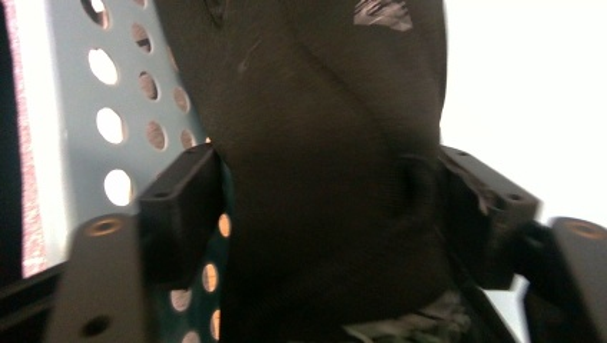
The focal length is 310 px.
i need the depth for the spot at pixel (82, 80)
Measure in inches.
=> approximately 2.8 inches
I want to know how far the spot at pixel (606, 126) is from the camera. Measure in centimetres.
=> approximately 11.2 centimetres
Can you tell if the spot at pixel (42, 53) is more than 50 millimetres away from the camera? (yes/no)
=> yes
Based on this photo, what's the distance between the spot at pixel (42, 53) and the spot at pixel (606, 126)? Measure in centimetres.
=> approximately 17.2 centimetres
